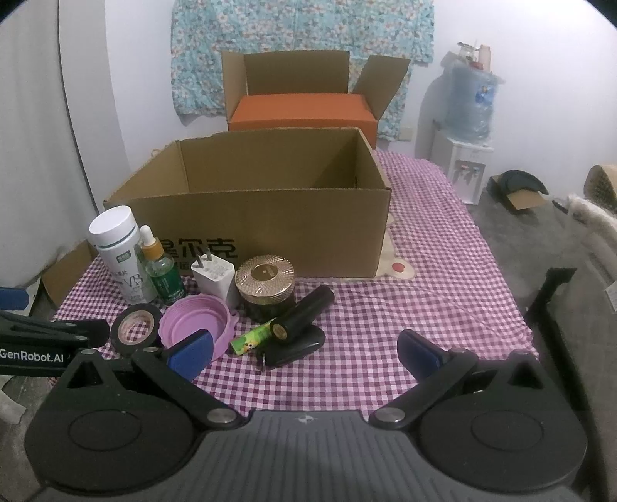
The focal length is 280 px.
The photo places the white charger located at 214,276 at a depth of 0.263 m.
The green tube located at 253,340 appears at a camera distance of 0.249 m.
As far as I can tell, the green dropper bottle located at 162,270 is 0.262 m from the camera.
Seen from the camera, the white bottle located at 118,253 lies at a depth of 0.244 m.
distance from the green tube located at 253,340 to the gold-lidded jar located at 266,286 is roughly 0.050 m
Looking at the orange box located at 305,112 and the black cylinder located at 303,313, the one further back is the orange box.
